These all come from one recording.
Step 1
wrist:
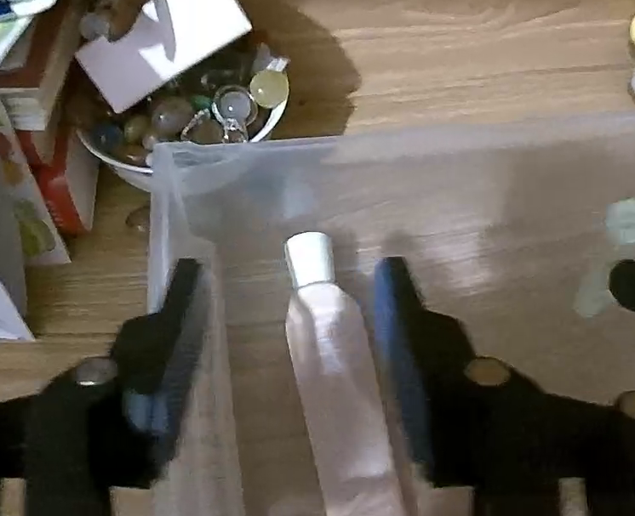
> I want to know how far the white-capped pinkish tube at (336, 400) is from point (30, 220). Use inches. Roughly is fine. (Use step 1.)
Best guess: 6 inches.
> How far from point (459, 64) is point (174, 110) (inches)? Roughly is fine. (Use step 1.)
The distance is about 8 inches.
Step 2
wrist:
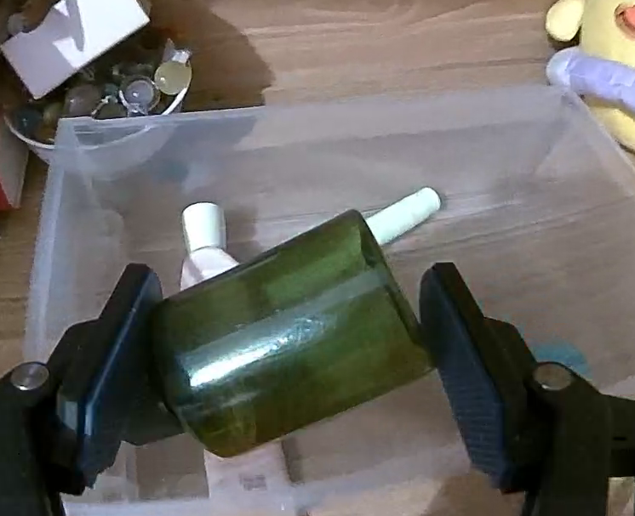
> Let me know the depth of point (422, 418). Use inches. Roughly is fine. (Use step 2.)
I'd estimate 9 inches.
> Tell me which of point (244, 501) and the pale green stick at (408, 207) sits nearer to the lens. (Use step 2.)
Point (244, 501) is closer to the camera.
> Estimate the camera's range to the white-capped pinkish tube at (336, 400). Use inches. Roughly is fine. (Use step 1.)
Depth: 8 inches.
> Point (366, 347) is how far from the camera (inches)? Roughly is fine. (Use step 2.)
That's 4 inches.
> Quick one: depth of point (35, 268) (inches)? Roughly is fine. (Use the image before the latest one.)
Approximately 10 inches.
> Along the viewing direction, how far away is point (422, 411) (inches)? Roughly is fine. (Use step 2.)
9 inches from the camera.
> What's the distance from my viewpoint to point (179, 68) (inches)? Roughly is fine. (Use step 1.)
8 inches, roughly.
